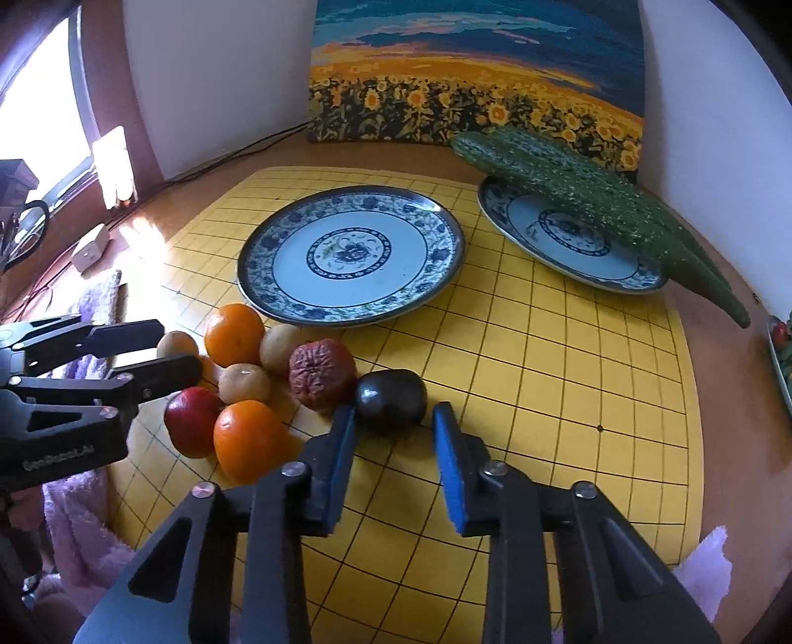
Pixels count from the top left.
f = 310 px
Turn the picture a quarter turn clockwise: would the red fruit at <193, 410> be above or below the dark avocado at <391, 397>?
above
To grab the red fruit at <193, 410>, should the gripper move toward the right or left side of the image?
left
